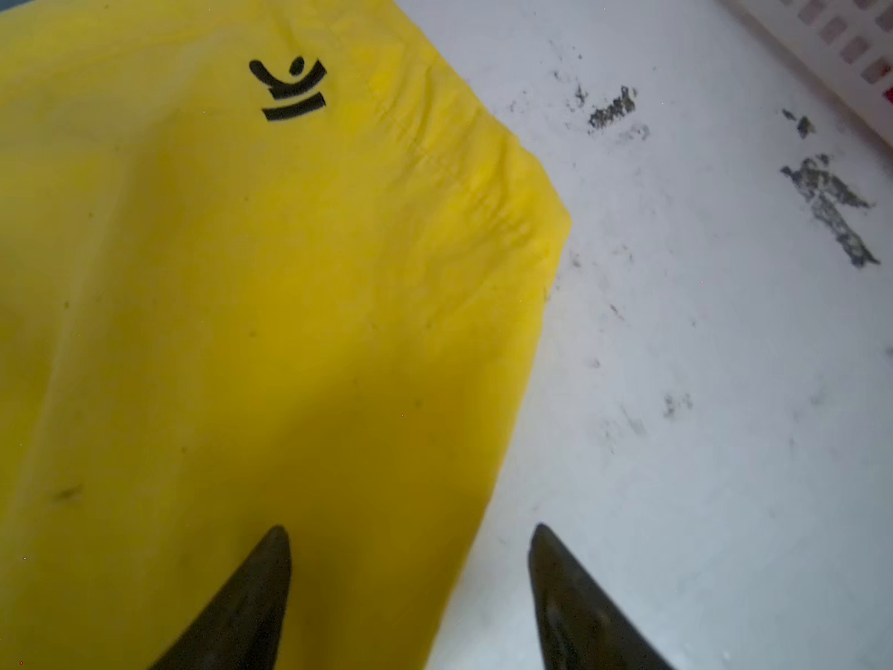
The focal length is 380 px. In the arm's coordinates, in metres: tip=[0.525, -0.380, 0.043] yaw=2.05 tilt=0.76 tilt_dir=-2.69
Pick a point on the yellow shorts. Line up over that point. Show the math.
Yellow shorts: at (221, 291)
Spot straight below the gripper: (402, 530)
Gap right in the image ≈ -0.060 m
Gap up in the image ≈ 0.069 m
Image right, in the arm's axes = (cos(yaw), sin(yaw)) = (cos(2.05), sin(2.05)) = (-0.461, 0.887)
Image up, in the arm's axes = (-sin(yaw), cos(yaw)) = (-0.887, -0.461)
Move = gap right × image right + gap up × image up = -0.060 × (-0.461, 0.887) + 0.069 × (-0.887, -0.461) = (-0.034, -0.085) m
Target = tip + move = (0.525, -0.380) + (-0.034, -0.085) = (0.491, -0.465) m
Distance to move = √((-0.034)² + (-0.085)²) = 0.092 m
Lined up before the move (within 0.02 m)? 0.092 ≥ 0.02, so no
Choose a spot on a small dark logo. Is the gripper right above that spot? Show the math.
Small dark logo: at (291, 90)
Spot straight below the gripper: (402, 530)
Gap right in the image ≈ -0.042 m
Gap up in the image ≈ 0.147 m
Image right, in the arm's axes = (cos(yaw), sin(yaw)) = (cos(2.05), sin(2.05)) = (-0.461, 0.887)
Image up, in the arm's axes = (-sin(yaw), cos(yaw)) = (-0.887, -0.461)
Move = gap right × image right + gap up × image up = -0.042 × (-0.461, 0.887) + 0.147 × (-0.887, -0.461) = (-0.111, -0.105) m
Target = tip + move = (0.525, -0.380) + (-0.111, -0.105) = (0.414, -0.485) m
Distance to move = √((-0.111)² + (-0.105)²) = 0.153 m
Lined up (within 0.02 m)? 0.153 ≥ 0.02, so no
